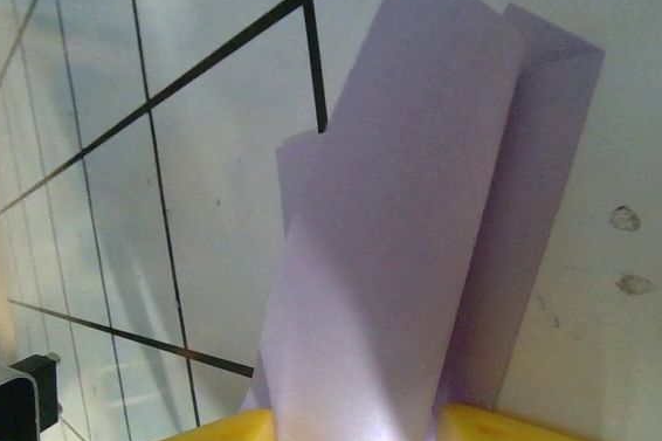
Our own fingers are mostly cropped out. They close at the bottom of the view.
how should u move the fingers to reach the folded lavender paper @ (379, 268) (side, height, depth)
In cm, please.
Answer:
0.4 right, 3.5 up and 0.5 forward
